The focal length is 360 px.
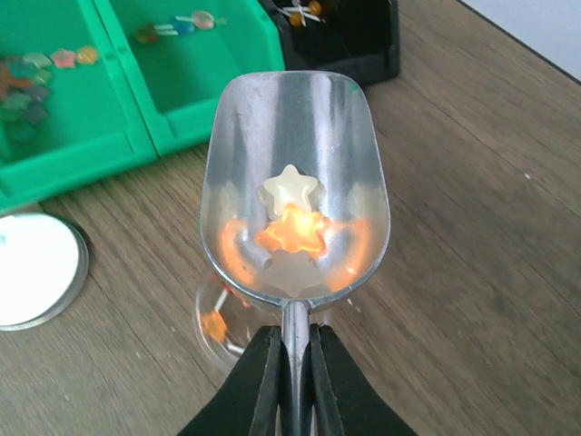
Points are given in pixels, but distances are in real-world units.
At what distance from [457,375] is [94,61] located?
1.388 ft

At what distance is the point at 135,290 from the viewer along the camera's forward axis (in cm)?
26.3

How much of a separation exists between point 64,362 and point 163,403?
2.89 inches

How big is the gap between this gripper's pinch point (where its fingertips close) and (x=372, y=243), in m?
0.037

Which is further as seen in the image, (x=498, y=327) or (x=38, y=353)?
(x=498, y=327)

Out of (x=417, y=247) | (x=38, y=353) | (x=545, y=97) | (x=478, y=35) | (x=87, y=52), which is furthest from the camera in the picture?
(x=478, y=35)

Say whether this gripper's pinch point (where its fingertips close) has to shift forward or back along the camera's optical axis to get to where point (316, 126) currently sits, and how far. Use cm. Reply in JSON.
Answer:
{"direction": "forward", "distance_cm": 4.4}

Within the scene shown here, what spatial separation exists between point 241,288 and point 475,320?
25.4cm

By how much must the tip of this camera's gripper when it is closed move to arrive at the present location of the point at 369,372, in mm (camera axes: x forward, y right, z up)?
(161, 57, -78)

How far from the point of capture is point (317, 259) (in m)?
0.108

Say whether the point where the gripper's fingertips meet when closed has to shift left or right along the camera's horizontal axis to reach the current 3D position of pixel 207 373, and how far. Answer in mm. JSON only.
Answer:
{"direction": "left", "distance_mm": 58}

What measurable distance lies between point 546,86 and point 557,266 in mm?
224

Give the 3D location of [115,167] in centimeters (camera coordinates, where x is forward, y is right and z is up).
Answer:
(26.9, -13.2, 3.8)

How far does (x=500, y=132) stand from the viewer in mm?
367

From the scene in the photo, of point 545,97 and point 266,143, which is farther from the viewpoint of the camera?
point 545,97

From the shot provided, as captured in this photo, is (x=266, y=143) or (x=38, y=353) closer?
(x=266, y=143)

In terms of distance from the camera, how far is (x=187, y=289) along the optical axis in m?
0.267

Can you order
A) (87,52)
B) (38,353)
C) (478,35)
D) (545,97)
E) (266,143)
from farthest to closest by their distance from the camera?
1. (478,35)
2. (545,97)
3. (87,52)
4. (38,353)
5. (266,143)

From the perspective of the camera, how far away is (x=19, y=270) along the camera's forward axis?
0.816 feet

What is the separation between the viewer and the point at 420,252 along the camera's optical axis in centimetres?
29.9

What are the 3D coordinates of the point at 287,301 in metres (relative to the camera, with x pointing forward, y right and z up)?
(0.090, 0.000, -0.021)

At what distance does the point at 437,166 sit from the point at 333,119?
23.7 cm

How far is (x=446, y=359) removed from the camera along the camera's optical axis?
0.265 meters

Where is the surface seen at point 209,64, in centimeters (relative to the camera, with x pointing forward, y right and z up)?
(35.7, -8.1, 15.5)

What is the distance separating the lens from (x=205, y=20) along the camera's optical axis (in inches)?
14.67

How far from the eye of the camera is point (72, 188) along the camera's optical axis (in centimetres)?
26.5

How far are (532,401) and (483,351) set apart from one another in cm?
4.6
